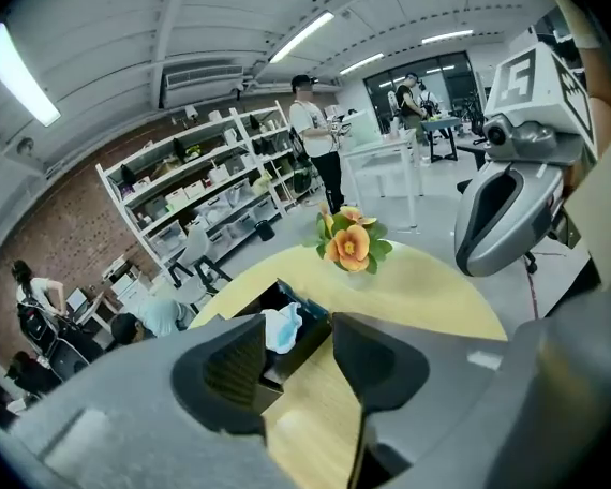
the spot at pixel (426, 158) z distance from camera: 2.5 m
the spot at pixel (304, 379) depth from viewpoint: 0.2 m
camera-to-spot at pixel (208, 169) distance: 2.3 m
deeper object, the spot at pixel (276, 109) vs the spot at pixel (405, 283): The spot at pixel (276, 109)
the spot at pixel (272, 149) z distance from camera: 2.7 m
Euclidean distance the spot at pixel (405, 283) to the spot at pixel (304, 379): 0.2 m
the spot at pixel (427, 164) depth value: 2.4 m
